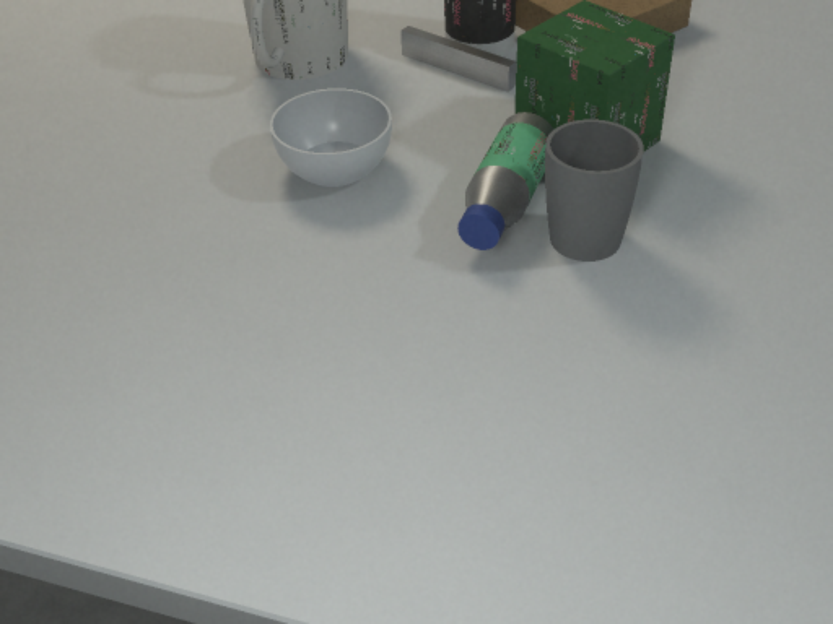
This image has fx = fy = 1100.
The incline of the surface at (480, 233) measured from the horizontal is 90 degrees.
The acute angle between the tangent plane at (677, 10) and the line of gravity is 1 degree.
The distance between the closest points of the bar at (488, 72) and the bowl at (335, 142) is 12.3 cm.
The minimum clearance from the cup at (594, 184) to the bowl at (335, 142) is 13.0 cm.
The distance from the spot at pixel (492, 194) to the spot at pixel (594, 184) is 7.9 cm.
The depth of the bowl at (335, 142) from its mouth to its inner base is 3.8 cm.
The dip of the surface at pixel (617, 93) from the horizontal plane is 90 degrees.
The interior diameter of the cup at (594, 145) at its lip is 5.8 cm.
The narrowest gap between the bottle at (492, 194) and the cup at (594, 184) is 1.5 cm.
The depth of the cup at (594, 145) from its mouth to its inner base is 7.5 cm.
